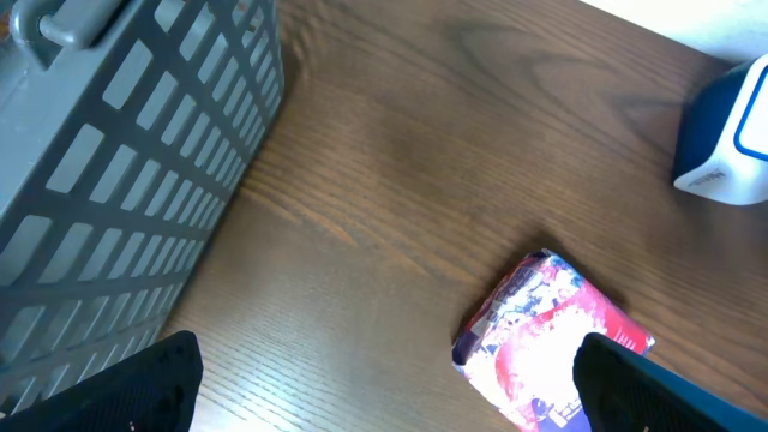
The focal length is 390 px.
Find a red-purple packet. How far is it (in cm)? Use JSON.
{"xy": [519, 342], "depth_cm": 32.4}
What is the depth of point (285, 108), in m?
0.397
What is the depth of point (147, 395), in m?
0.075
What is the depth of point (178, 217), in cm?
24.5
